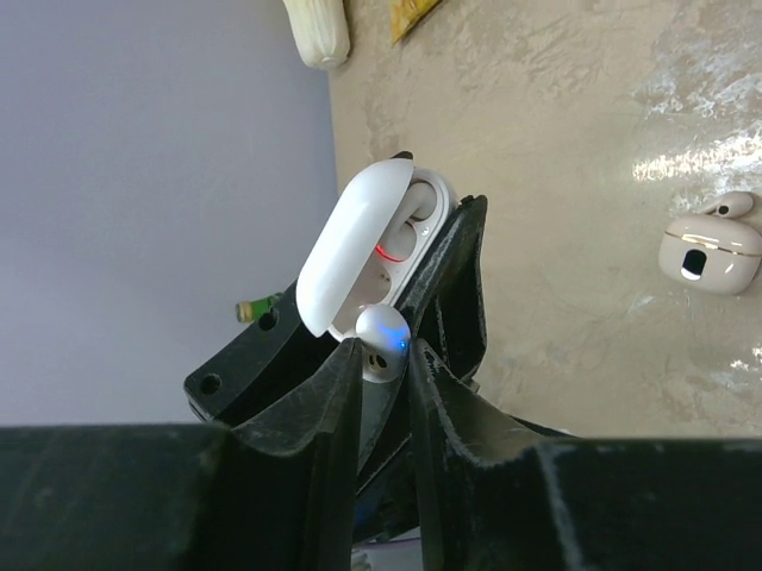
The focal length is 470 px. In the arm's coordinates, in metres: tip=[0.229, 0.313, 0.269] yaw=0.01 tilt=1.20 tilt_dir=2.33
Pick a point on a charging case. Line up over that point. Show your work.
Charging case: pixel (710, 255)
Spot straight below the gripper: right of the picture
Gap right in the picture ≈ -0.019 m
Gap up in the picture ≈ 0.024 m
Picture right, in the arm's axes = (cos(yaw), sin(yaw)) = (cos(0.01), sin(0.01)) = (1.000, 0.010)
Picture up, in the arm's axes = (-sin(yaw), cos(yaw)) = (-0.010, 1.000)
Move = gap right × picture right + gap up × picture up = -0.019 × (1.000, 0.010) + 0.024 × (-0.010, 1.000) = (-0.019, 0.024) m
Goal = tip + move = (0.229, 0.313) + (-0.019, 0.024) = (0.210, 0.337) m
Distance to move = √((-0.019)² + 0.024²) = 0.031 m
Lined up to begin with (within 0.02 m)? 0.031 ≥ 0.02, so no
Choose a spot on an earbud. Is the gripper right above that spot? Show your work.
Earbud: pixel (382, 327)
Spot straight below the gripper: right of the picture
Gap right in the picture ≈ 0.000 m
Gap up in the picture ≈ 0.007 m
Picture right, in the arm's axes = (cos(yaw), sin(yaw)) = (cos(0.01), sin(0.01)) = (1.000, 0.010)
Picture up, in the arm's axes = (-sin(yaw), cos(yaw)) = (-0.010, 1.000)
Move = gap right × picture right + gap up × picture up = 0.000 × (1.000, 0.010) + 0.007 × (-0.010, 1.000) = (0.000, 0.007) m
Goal = tip + move = (0.229, 0.313) + (0.000, 0.007) = (0.229, 0.320) m
Distance to move = √(0.000² + 0.007²) = 0.007 m
Lined up (within 0.02 m)? 0.007 < 0.02, so yes
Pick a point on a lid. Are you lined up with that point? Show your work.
Lid: pixel (372, 196)
Spot straight below the gripper: right of the picture
Gap right in the picture ≈ 0.000 m
Gap up in the picture ≈ 0.047 m
Picture right, in the arm's axes = (cos(yaw), sin(yaw)) = (cos(0.01), sin(0.01)) = (1.000, 0.010)
Picture up, in the arm's axes = (-sin(yaw), cos(yaw)) = (-0.010, 1.000)
Move = gap right × picture right + gap up × picture up = 0.000 × (1.000, 0.010) + 0.047 × (-0.010, 1.000) = (0.000, 0.047) m
Goal = tip + move = (0.229, 0.313) + (0.000, 0.047) = (0.229, 0.360) m
Distance to move = √(0.000² + 0.047²) = 0.047 m
Lined up (within 0.02 m)? 0.047 ≥ 0.02, so no
